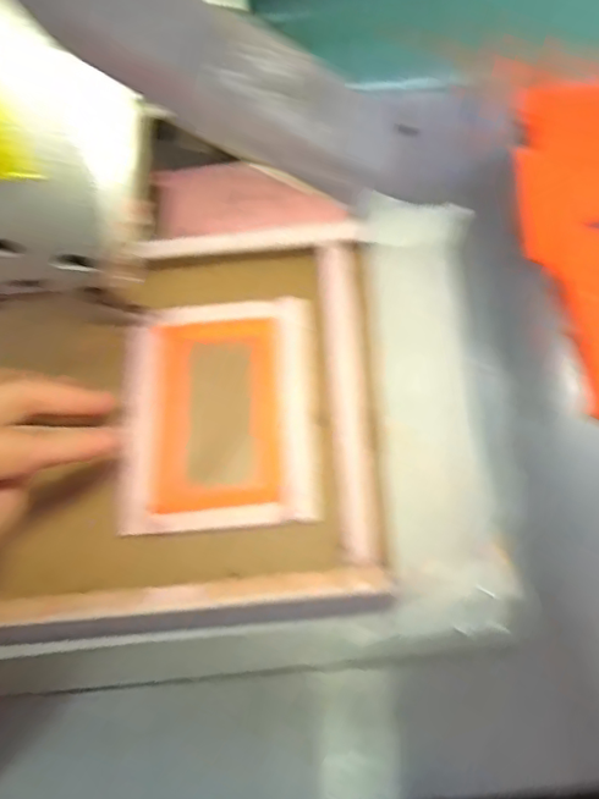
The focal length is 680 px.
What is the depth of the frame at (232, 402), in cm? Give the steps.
Edges: (222, 303), (222, 529)
Real size ≈ 11.6 cm
Size in pixels = 529 − 303 = 226 px
Distance from the camera = focal length × real size / size in pixels = 680 × 11.6 / 226 = 34.9 cm
